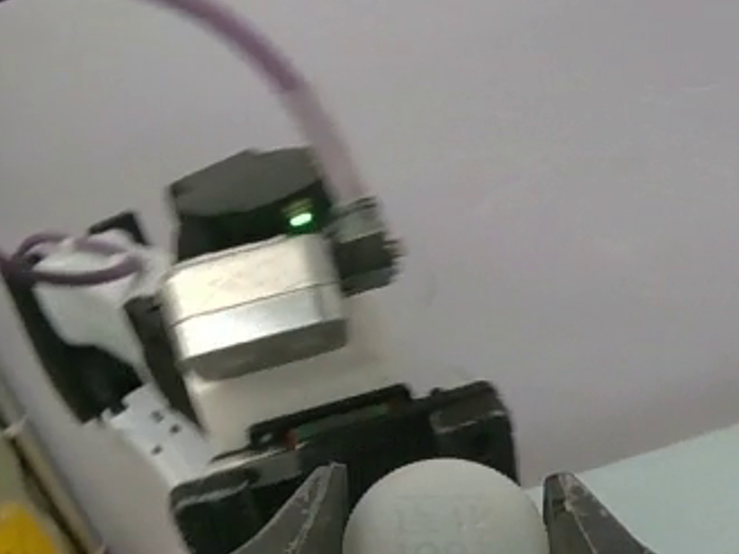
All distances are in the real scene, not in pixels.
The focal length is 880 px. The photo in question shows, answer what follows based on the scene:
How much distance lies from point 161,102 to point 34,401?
1.010 feet

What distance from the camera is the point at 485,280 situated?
2.789 feet

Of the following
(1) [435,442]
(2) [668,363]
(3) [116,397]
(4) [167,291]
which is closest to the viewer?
(4) [167,291]

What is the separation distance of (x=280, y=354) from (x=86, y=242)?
37.1cm

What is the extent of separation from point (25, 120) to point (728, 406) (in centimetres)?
74.0

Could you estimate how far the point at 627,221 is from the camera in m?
0.839

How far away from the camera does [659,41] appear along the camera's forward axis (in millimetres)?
778

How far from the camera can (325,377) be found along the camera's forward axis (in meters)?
0.252

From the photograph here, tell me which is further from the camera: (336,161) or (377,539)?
(336,161)

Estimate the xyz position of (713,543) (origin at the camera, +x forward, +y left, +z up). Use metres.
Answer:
(0.723, -0.300, -0.232)

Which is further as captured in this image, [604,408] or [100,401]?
[604,408]

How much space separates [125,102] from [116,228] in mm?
187

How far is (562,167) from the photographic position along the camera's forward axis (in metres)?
0.814

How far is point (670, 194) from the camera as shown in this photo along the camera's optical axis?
83.3cm

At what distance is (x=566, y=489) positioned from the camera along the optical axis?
12.4 centimetres

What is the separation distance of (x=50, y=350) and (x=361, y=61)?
349mm

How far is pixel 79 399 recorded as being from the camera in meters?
0.598

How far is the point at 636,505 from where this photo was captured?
0.797m

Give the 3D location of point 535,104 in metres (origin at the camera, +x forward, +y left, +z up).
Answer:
(0.790, -0.147, 0.151)

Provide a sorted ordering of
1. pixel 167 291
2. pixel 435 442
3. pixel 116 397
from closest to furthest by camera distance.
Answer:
1. pixel 167 291
2. pixel 435 442
3. pixel 116 397

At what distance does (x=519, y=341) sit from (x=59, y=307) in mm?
467

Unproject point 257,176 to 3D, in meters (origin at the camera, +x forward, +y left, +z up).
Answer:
(0.304, 0.036, 0.033)

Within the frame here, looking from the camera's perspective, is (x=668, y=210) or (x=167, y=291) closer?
(x=167, y=291)
